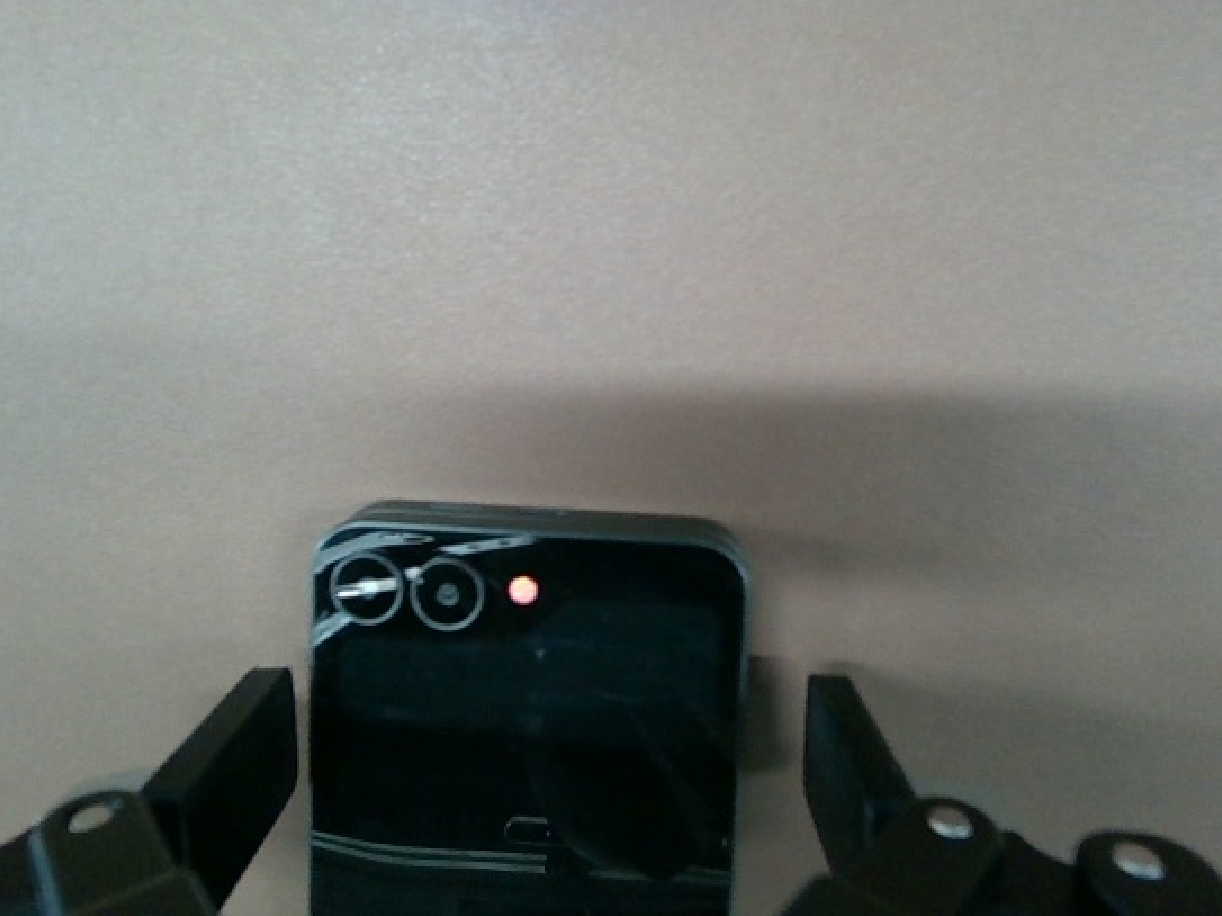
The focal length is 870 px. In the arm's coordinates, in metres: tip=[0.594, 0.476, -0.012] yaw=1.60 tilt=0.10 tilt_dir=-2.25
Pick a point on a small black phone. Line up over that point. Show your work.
Small black phone: pixel (527, 674)
Spot straight below the gripper: (558, 696)
Error right in the image: about -0.002 m
Error up in the image: about 0.015 m
Image right, in the arm's axes = (cos(yaw), sin(yaw)) = (cos(1.60), sin(1.60)) = (-0.029, 1.000)
Image up, in the arm's axes = (-sin(yaw), cos(yaw)) = (-1.000, -0.029)
Move = error right * image right + error up * image up = -0.002 * (-0.029, 1.000) + 0.015 * (-1.000, -0.029) = (-0.015, -0.002) m
Target = tip + move = (0.594, 0.476) + (-0.015, -0.002) = (0.579, 0.474) m
Distance to move = sqrt((-0.015)^2 + (-0.002)^2) = 0.015 m
Lined up already (within 0.02 m)? 0.015 < 0.02, so yes
